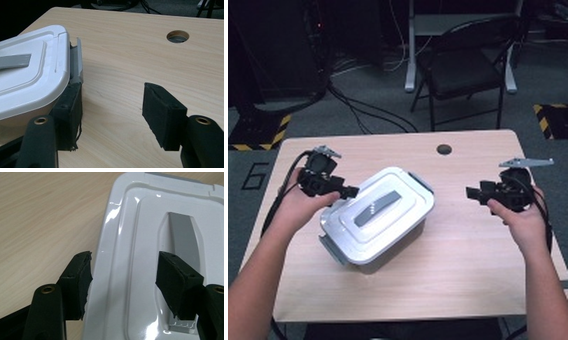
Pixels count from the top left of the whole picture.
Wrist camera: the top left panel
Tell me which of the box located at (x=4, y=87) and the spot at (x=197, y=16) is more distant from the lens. the spot at (x=197, y=16)
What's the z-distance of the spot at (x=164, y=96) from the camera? 8.4 cm
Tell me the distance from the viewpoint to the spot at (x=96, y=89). 33.2 cm
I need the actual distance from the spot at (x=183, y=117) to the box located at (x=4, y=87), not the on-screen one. 21.5 cm
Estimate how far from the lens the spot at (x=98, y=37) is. 44.5 cm
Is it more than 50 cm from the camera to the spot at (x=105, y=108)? no
